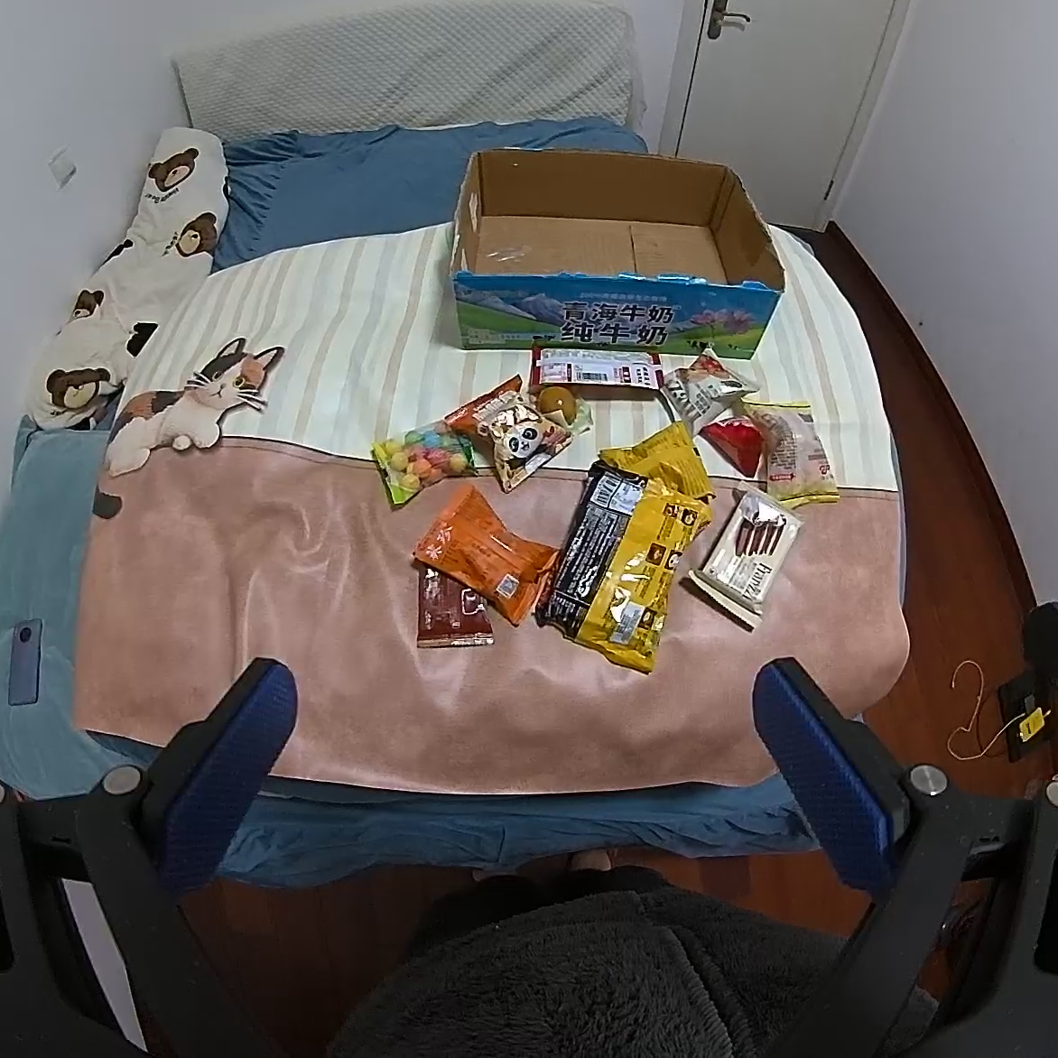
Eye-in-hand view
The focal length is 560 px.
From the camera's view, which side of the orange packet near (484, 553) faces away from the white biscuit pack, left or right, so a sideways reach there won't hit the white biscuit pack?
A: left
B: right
A
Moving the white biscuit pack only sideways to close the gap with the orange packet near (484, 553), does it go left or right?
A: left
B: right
A
